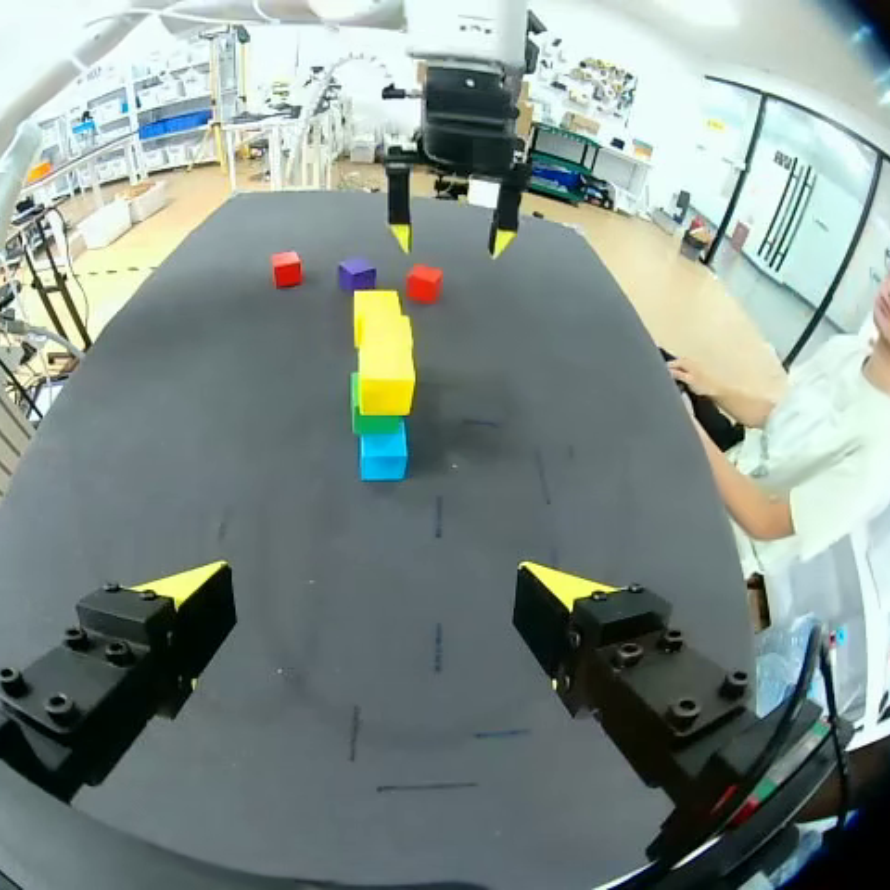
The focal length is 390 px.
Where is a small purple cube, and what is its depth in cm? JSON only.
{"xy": [358, 273], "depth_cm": 38.9}
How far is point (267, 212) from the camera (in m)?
0.563
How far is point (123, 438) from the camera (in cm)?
27.9
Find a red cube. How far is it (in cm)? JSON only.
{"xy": [288, 264], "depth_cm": 40.0}
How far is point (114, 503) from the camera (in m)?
0.243
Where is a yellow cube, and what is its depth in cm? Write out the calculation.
Position in the image: (386, 369)
Opposite edges: (386, 342), (386, 414)
Size in the image = 414 − 342 = 72 px
Actual size ≈ 4.3 cm
Distance from the camera = focal length × actual size ÷ size in the image = 390 × 4.3 ÷ 72 = 23.3 cm
